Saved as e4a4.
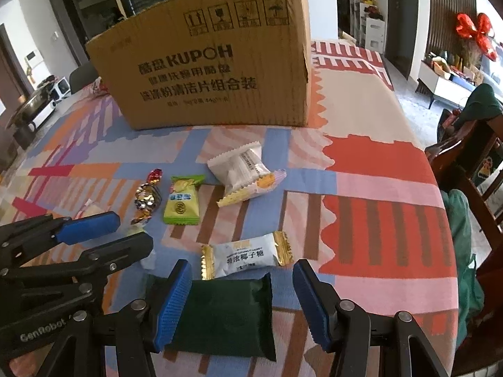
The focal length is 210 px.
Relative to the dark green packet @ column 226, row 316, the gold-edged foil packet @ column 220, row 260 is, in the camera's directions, 0.4cm left, 2.9cm up and 2.1cm forward.
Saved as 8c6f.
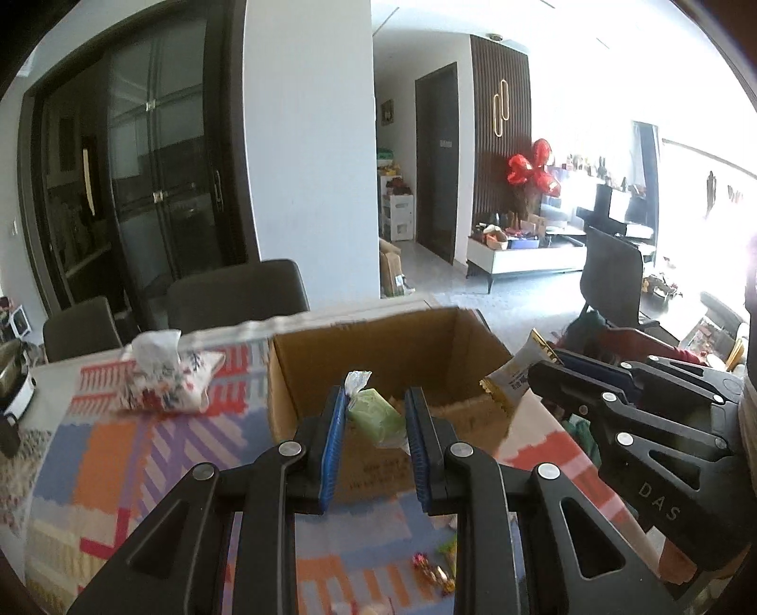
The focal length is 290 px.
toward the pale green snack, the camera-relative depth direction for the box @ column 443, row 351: closer
